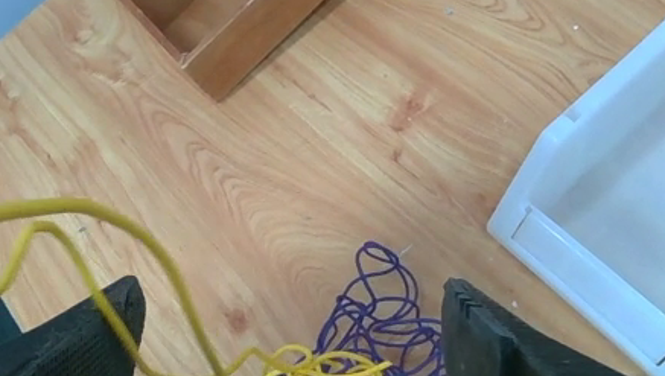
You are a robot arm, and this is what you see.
Point column 99, row 235 has a depth from the camera of 17.5 in.
The camera depth at point column 577, row 253 is 12.5 in.
Looking through the camera, point column 369, row 335 is about 14.6 in away.
